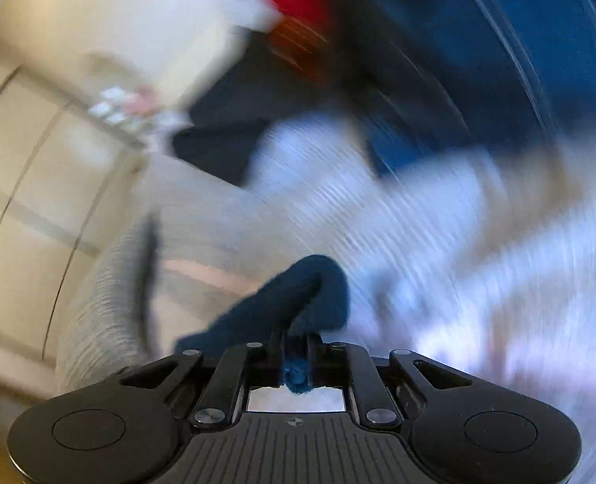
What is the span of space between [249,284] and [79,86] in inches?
75.60

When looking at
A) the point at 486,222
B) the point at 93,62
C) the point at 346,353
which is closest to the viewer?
the point at 346,353

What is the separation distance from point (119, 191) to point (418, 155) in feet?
6.243

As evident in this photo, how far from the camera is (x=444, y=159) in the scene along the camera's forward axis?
17.0 cm

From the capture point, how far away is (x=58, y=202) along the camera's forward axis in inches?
52.94

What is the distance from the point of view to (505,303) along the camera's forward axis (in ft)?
0.374

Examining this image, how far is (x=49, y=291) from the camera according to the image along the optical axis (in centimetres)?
133.1

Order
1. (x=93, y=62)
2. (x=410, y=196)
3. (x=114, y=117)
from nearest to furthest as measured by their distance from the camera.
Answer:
1. (x=410, y=196)
2. (x=93, y=62)
3. (x=114, y=117)

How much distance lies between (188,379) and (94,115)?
2052 mm

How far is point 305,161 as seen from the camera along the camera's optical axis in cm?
26.9

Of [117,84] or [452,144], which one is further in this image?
[117,84]

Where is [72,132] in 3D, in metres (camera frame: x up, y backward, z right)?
(0.723, -1.346, -1.410)

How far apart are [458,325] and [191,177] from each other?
0.410 metres

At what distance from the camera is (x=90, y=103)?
54.17 inches

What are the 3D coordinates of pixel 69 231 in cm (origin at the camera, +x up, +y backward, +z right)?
(9.4, -141.5, -141.4)

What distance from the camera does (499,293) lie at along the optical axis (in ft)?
0.390

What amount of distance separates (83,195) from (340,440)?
198.2cm

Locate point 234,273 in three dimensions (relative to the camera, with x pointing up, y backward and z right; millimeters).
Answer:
(-30, -276, -61)

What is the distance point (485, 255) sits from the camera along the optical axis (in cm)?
13.4

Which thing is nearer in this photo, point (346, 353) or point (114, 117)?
point (346, 353)

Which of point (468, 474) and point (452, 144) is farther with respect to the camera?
point (452, 144)

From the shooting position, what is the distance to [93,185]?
149.5cm

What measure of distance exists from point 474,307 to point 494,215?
0.055 meters
